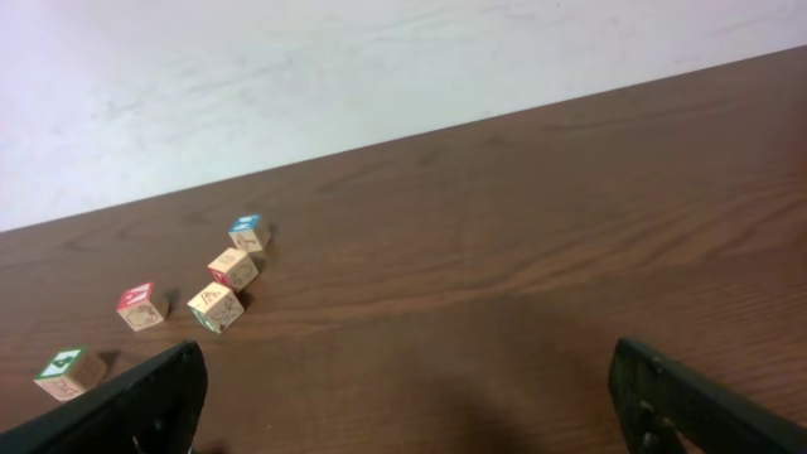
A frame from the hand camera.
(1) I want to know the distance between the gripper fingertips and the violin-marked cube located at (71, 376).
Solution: Approx. 357 mm.
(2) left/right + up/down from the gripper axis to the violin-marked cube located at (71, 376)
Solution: Left 263 mm and down 172 mm.
